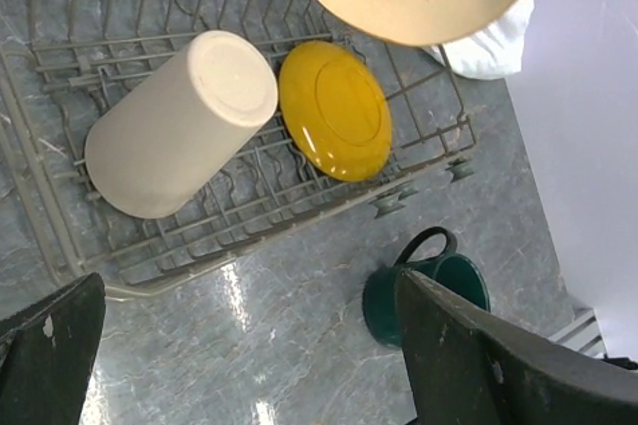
Input: Of the two upright gridlines in a rule-of-thirds overlay, which one, right or left, is more distant from the cup?
Output: left
Input: If only the right half of the picture were blacked out, would the cup be mostly blacked out too?
Output: yes
